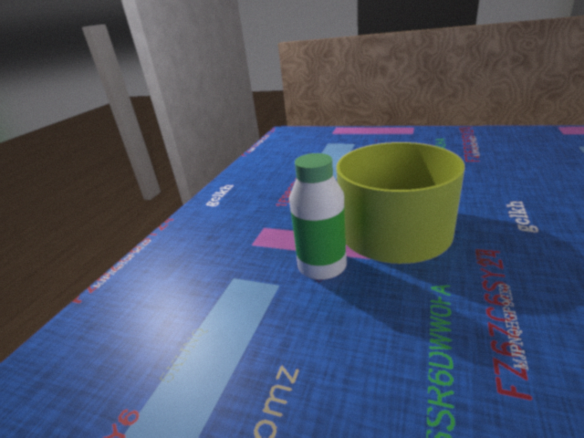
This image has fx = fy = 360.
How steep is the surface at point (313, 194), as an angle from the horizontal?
64 degrees
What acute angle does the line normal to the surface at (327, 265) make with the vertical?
89 degrees
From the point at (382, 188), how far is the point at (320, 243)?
6in
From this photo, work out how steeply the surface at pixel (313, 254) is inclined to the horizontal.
90 degrees
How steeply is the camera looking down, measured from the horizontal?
31 degrees
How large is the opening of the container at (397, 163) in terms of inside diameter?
4in
